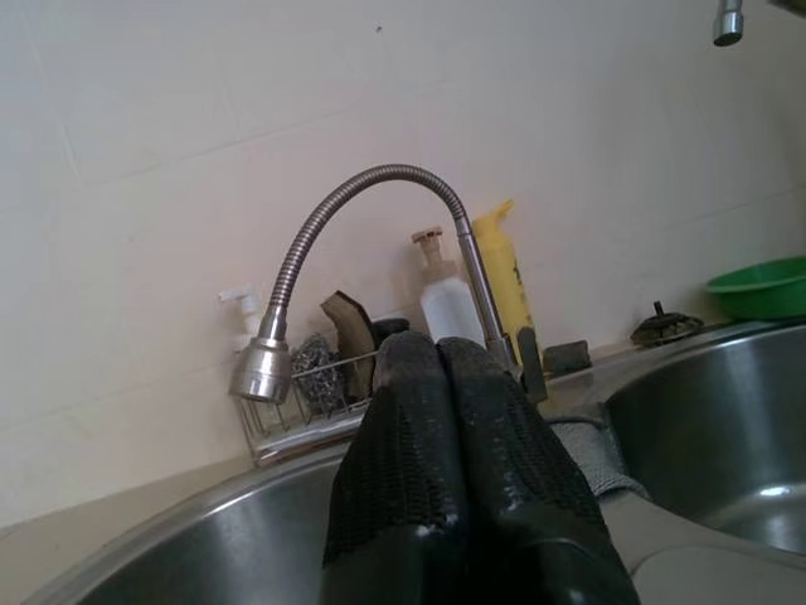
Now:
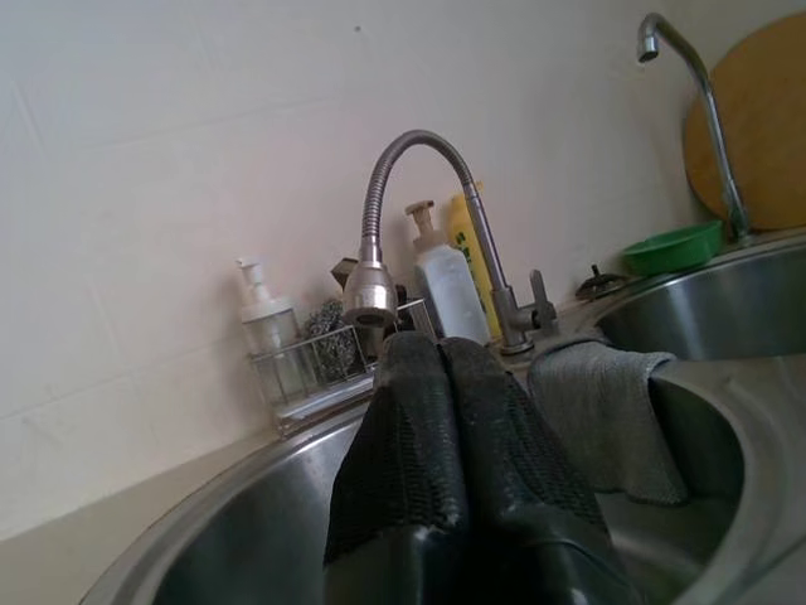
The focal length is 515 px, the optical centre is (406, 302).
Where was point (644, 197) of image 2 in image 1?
[757, 211]
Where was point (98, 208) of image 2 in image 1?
[120, 238]
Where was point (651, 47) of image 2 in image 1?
[731, 27]
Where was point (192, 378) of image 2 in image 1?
[195, 396]
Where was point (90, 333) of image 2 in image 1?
[111, 350]
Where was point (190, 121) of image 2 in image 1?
[203, 151]
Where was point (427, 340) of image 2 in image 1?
on the gripper
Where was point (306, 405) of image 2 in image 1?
[284, 439]
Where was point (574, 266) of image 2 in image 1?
[639, 298]
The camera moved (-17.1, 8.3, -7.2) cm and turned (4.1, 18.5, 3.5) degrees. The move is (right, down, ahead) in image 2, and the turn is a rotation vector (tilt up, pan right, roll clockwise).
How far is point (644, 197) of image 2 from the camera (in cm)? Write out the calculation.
Same point in image 1: (757, 211)
Lens distortion: small
Without the rotation = (757, 211) rotated by (-4.1, -18.5, -3.5) degrees = (545, 245)
Parallax in x = 545 - 644 = -99 px
Pixels from centre = 545 - 406 = 139 px
Depth = (focal length * move right - pixels from centre * move ahead) / parallax = (515 * (-17.1) - 139 * (-7.2)) / (-99) = (-8806.5 - (-1000.8)) / (-99) = -7805.7 / (-99) = 78.8 cm
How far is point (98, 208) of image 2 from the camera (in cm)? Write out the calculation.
Same point in image 1: (120, 238)
Lens distortion: small
Without the rotation = (120, 238) rotated by (-4.1, -18.5, -3.5) degrees = (-157, 291)
Parallax in x = -157 - 98 = -255 px
Pixels from centre = -157 - 406 = -563 px
Depth = (focal length * move right - pixels from centre * move ahead) / parallax = (515 * (-17.1) - (-563) * (-7.2)) / (-255) = (-8806.5 - 4053.6) / (-255) = -12860.1 / (-255) = 50.4 cm
